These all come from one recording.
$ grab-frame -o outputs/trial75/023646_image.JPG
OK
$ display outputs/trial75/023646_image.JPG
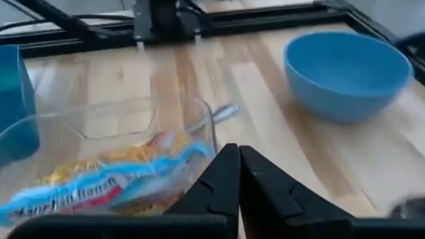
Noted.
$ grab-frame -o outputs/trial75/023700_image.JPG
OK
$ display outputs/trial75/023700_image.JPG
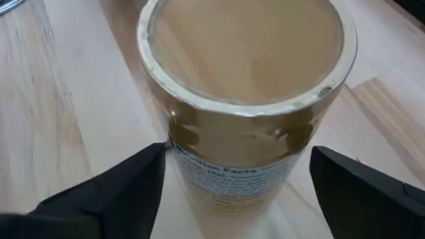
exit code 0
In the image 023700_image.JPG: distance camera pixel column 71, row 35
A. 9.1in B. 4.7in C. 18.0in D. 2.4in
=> A
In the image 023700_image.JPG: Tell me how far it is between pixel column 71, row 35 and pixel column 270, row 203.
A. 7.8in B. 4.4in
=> A
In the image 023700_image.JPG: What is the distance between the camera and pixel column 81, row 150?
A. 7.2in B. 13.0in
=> A
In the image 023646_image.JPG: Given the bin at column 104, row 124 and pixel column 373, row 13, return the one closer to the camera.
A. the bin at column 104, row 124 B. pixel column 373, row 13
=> A
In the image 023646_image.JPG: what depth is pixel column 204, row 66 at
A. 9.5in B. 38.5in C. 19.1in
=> C
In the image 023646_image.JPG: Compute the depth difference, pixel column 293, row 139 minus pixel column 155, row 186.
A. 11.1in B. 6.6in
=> B
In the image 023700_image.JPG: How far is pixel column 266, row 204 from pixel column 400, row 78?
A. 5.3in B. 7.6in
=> A
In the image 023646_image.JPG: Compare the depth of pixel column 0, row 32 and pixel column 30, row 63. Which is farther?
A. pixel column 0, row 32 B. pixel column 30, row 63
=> A
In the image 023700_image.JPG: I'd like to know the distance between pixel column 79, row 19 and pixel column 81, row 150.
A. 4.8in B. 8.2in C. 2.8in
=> A
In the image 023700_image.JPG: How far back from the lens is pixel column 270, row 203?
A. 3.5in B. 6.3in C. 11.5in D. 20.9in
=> B
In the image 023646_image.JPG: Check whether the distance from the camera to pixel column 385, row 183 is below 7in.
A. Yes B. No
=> B
